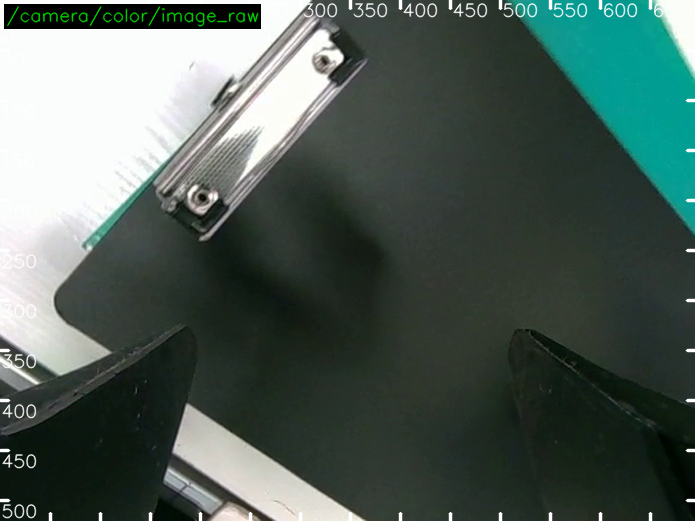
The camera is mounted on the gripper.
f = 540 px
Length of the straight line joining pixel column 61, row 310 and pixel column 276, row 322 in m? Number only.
0.085
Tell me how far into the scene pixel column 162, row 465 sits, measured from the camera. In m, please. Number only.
0.130
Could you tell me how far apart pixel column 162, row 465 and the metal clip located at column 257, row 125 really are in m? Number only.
0.134
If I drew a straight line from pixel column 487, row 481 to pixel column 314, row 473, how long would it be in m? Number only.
0.094
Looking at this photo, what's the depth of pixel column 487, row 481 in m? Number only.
0.275
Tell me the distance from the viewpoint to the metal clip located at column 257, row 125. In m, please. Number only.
0.216
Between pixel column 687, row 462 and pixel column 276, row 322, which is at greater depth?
pixel column 276, row 322
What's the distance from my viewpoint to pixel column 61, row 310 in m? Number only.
0.214
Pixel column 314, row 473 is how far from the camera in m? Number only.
0.251
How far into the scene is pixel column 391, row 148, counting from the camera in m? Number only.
0.230
